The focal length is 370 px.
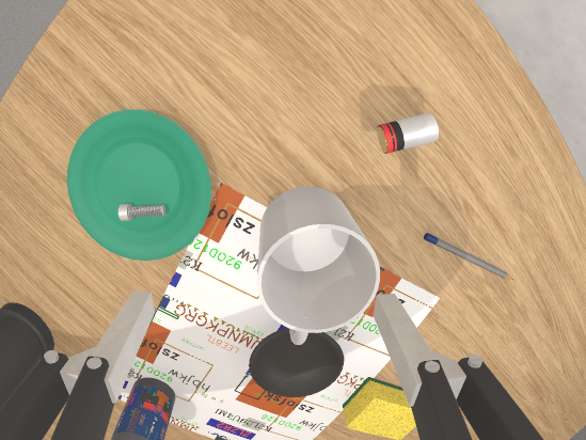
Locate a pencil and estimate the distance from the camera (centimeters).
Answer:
(465,255), 36.3 centimeters

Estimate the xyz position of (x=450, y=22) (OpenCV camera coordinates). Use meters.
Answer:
(0.151, -0.180, 0.292)

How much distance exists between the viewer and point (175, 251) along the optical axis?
331 mm

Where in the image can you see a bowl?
(296,363)

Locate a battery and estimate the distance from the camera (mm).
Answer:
[408,132], 299 mm

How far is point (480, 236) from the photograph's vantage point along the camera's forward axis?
36.6 centimetres

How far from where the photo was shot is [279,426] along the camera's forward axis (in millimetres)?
440

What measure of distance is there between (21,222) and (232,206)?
0.781 ft

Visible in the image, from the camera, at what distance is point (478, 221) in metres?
0.360

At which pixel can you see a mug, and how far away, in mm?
[314,263], 356 mm

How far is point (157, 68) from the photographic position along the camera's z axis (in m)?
0.291

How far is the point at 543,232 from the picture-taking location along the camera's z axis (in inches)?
14.63

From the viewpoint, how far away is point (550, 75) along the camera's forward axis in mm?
441

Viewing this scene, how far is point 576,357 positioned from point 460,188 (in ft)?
1.339

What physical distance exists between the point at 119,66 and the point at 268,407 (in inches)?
16.39

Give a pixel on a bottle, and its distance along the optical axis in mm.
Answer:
(140, 431), 322 mm

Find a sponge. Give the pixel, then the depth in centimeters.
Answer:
(379, 410), 38.6 centimeters

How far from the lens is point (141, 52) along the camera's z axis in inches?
11.20

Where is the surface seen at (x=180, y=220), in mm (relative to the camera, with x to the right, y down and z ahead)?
(-101, 1, 327)
